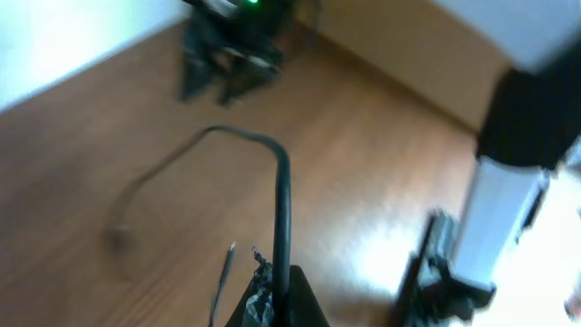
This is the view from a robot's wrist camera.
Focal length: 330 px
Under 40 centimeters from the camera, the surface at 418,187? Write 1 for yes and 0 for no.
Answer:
0
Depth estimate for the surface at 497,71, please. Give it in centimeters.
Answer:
About 76.4 centimeters.
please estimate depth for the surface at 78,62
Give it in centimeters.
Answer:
About 61.4 centimeters.
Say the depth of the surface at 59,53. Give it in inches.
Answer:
About 22.5 inches.
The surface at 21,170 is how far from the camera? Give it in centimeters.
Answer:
About 49.2 centimeters.
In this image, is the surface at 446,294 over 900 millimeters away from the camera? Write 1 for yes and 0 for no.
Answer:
0
